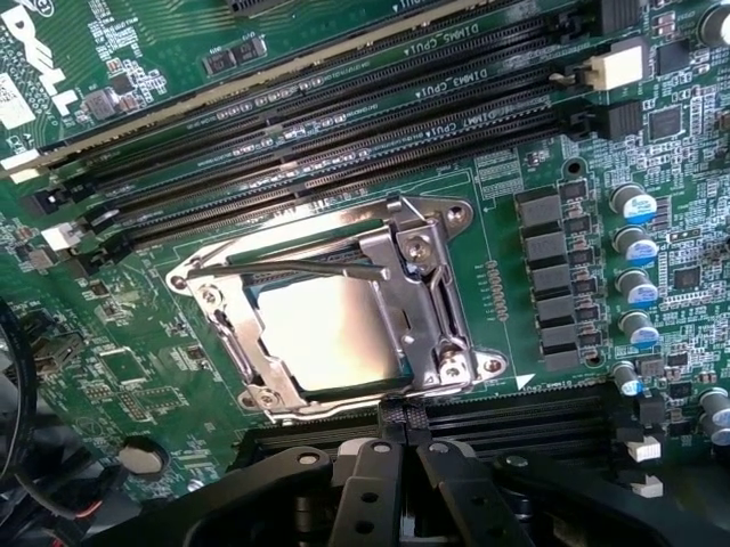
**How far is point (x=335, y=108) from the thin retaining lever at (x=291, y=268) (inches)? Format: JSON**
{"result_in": 1.9}

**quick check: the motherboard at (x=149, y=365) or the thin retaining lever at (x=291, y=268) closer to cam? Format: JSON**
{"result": "thin retaining lever"}

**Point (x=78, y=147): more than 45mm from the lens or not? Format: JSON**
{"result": true}

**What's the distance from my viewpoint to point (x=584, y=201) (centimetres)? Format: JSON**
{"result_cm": 12.1}

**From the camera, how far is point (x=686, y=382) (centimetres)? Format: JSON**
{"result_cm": 14.5}

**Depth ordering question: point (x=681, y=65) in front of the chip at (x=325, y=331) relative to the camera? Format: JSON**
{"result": true}

